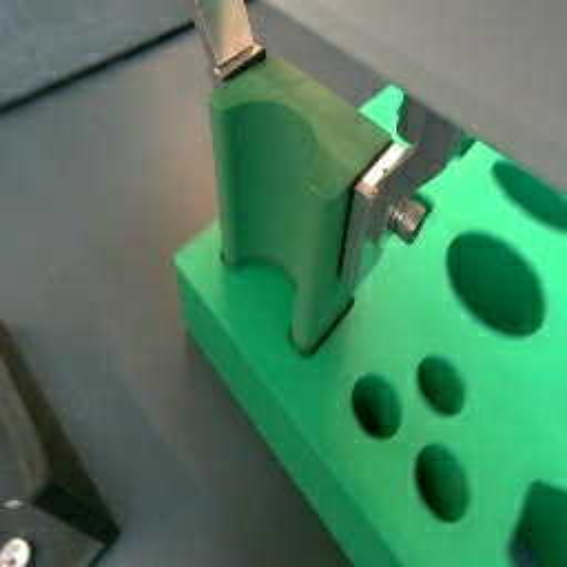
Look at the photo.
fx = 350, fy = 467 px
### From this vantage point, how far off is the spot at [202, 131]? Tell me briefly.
About 11.6 inches from the camera.

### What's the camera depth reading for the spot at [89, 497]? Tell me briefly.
Maybe 5.4 inches.

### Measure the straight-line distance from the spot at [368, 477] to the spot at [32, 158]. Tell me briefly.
Looks like 11.3 inches.

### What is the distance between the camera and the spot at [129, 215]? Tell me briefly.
9.6 inches, roughly.

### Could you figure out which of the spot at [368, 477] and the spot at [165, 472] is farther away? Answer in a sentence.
I think the spot at [165, 472].

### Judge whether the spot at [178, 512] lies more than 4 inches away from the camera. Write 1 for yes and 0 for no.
1

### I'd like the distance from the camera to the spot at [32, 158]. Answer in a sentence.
It's 10.3 inches away.

